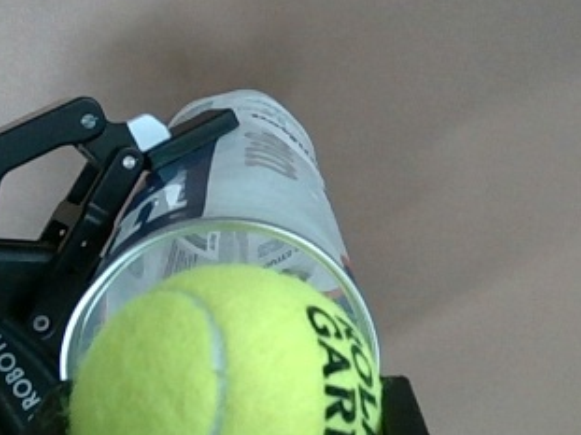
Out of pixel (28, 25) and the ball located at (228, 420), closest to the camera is the ball located at (228, 420).
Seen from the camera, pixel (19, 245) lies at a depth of 0.225 meters.
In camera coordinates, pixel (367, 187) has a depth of 0.399 meters.
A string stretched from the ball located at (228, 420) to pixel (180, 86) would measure 0.280 meters.
